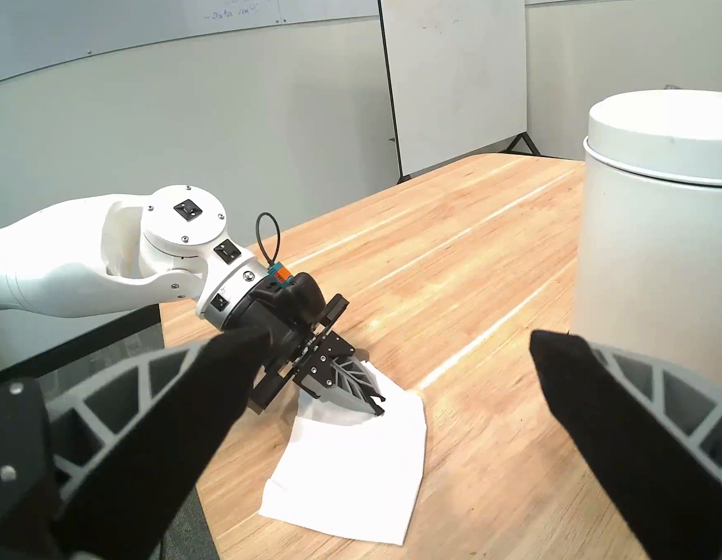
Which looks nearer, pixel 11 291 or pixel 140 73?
pixel 11 291

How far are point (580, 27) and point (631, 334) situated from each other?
2.808 metres

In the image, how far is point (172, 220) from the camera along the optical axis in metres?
0.367

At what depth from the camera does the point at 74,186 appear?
159.8 cm

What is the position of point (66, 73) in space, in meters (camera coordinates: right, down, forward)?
(-1.182, -0.782, 1.409)

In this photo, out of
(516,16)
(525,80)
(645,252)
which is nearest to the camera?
(645,252)

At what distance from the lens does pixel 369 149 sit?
2360 mm

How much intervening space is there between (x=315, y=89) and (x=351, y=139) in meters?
0.360

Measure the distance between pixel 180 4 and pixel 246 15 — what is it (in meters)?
0.297

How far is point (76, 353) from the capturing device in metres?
1.880

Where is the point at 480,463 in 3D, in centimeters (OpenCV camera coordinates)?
(10.1, 16.0, 34.6)

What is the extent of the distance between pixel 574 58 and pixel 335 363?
9.417ft

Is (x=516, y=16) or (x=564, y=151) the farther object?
(x=564, y=151)

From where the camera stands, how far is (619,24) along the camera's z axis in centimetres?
201.7

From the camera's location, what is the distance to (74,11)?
132.1 cm

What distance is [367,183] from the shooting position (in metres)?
2.436

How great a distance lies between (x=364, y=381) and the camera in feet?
1.348

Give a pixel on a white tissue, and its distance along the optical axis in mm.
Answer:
[361,462], 369 mm
